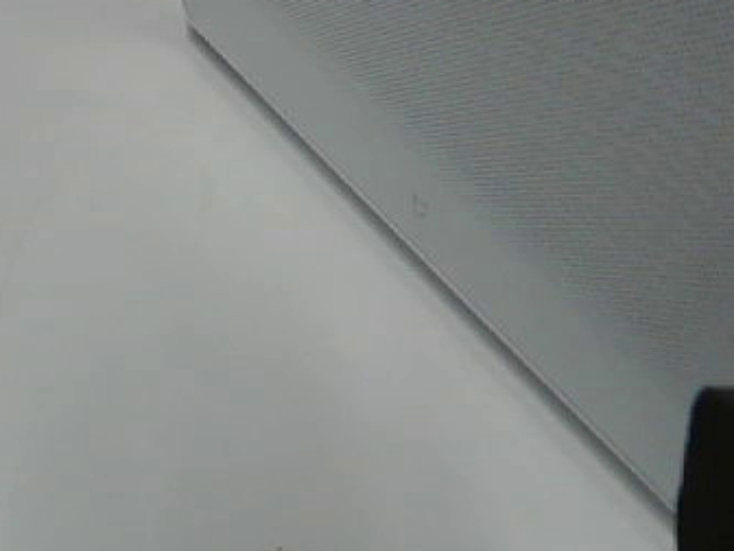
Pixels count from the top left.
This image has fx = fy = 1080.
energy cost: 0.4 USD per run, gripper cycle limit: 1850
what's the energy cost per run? 0.4 USD per run
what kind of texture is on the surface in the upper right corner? It has a fine, closely spaced pattern that looks like mesh or thin lines.
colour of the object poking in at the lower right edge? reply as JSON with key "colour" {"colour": "black"}
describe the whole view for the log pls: A plain pale surface fills the left and lower part of the view. A grey panel with a smooth border and a finely textured area runs diagonally across the upper right, with a thin dark line along its edge. Part of a black object shows at the lower right.
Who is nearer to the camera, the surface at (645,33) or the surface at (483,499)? The surface at (645,33).
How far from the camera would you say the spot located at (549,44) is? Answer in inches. Approximately 13.2 inches.
